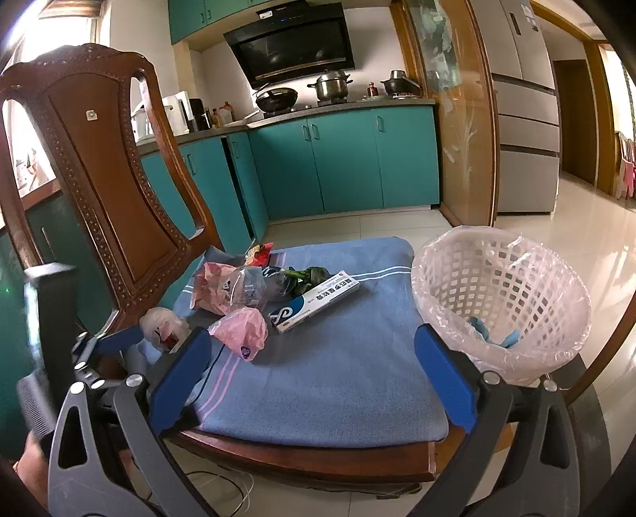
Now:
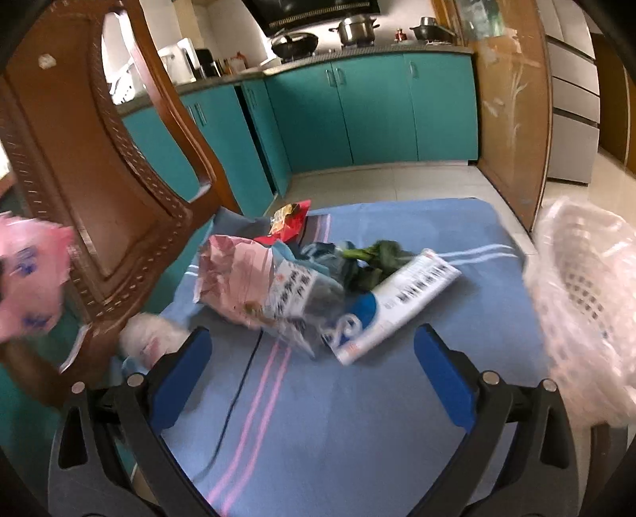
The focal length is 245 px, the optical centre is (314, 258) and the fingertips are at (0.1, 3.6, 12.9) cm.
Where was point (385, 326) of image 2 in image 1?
[307, 312]
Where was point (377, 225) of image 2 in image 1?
[316, 258]
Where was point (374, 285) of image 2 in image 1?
[304, 292]
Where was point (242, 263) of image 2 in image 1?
[225, 279]
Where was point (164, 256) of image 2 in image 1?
[172, 274]
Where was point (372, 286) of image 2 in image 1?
[303, 292]
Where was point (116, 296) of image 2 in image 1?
[140, 294]
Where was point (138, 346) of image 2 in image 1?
[154, 326]
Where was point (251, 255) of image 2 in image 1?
[231, 274]
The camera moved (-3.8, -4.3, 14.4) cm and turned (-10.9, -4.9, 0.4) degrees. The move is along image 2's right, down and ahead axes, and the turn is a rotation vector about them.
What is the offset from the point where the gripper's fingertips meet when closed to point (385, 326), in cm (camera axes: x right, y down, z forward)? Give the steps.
Match in image 1: (307, 312)
Lens distortion: small
Corrected for the turn = (307, 312) rotated by (10.9, 4.9, -0.4) degrees = (328, 265)
Disparity in y = 265 − 326 = -61 px
Pixels from centre = 265 − 258 = 7 px
Depth = (focal length × move down − pixels from centre × move ahead) / disparity = (245 × (-4.3) − 7 × 14.4) / (-61) = (-1053.5 − 100.8) / (-61) = -1154.3 / (-61) = 18.9 cm
Right of the camera ≈ 5.8 cm
Down from the camera ≈ 5.6 cm
From the fingertips = (right, down, depth) − fingertips = (5.8, 5.6, 18.9) − (0.1, 3.6, 12.9) = (5.7, 2.0, 6.0) cm
Is that point where the fingertips would close? no
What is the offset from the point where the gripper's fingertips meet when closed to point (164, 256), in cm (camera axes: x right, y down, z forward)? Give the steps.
Match in image 1: (172, 274)
Lens distortion: too large to triangulate
Depth by eye ≈ 25.8 cm
Right of the camera ≈ -18.3 cm
Down from the camera ≈ -0.2 cm
From the fingertips = (right, down, depth) − fingertips = (-18.3, -0.2, 25.8) − (0.1, 3.6, 12.9) = (-18.4, -3.8, 12.9) cm
Is that point where the fingertips would close? no
